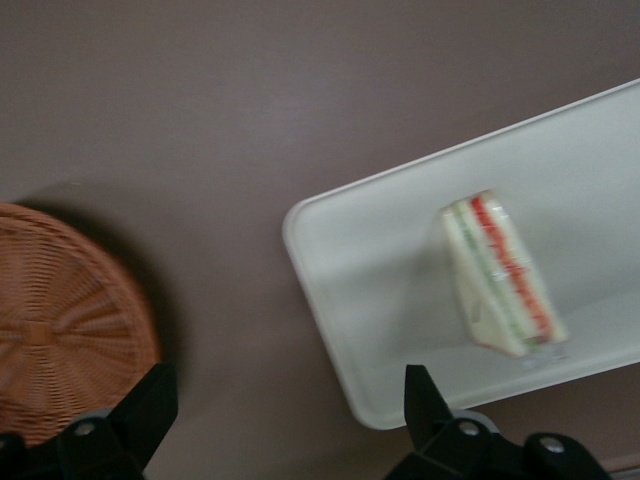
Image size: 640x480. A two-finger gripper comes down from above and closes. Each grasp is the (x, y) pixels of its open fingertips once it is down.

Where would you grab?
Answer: [[465, 316], [563, 291]]

